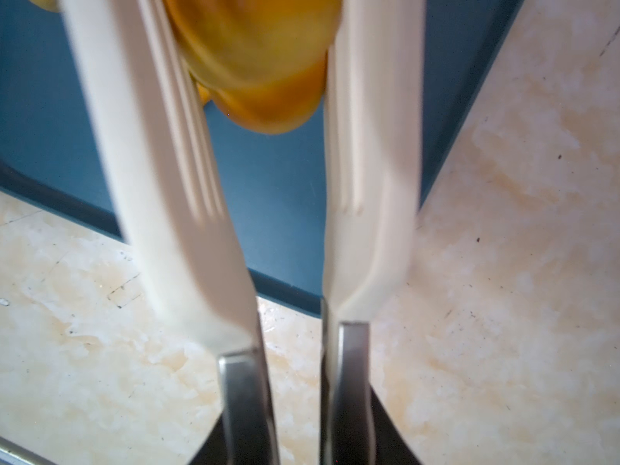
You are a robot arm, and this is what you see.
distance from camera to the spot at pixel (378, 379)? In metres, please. 0.207 metres or so.
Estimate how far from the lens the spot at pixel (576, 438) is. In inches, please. About 9.1 inches from the camera.
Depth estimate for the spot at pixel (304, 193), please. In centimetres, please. Close to 16.5 centimetres.
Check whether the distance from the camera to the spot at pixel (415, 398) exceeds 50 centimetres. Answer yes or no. No.
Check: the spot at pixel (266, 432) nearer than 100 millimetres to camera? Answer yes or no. Yes.
